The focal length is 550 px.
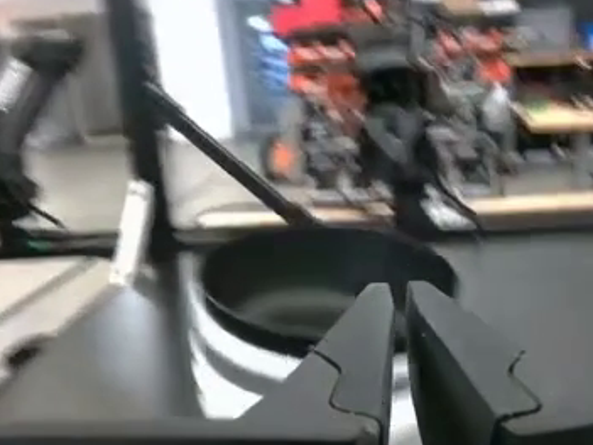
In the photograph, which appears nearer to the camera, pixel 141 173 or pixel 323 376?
pixel 323 376

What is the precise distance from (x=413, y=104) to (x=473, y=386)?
0.493 metres

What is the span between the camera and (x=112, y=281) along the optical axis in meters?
0.717

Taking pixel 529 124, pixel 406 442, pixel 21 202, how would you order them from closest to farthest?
pixel 406 442
pixel 21 202
pixel 529 124

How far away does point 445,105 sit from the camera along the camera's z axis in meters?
0.529

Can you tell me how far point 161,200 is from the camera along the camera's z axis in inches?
31.46

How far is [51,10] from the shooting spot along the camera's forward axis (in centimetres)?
453.5

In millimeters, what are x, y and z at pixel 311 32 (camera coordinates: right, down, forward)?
(73, -864, 2470)

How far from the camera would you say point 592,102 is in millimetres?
2534

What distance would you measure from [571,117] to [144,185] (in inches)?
82.01

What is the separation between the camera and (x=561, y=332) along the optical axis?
46.9 cm

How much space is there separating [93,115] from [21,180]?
381.8cm

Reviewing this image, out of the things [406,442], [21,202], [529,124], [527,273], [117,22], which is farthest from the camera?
[529,124]

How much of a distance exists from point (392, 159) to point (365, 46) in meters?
0.141

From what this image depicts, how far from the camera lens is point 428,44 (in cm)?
55.9

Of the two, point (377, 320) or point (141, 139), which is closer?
point (377, 320)

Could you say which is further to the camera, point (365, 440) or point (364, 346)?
point (364, 346)

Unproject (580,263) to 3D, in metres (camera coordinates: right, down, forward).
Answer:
(0.327, 0.047, 0.602)

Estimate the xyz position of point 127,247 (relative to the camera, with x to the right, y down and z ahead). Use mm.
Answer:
(-223, 33, 750)

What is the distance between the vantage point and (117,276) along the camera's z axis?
72.3 centimetres

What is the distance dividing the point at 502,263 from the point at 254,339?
0.444 meters

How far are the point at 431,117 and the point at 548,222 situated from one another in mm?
317

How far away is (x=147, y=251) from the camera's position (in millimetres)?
802
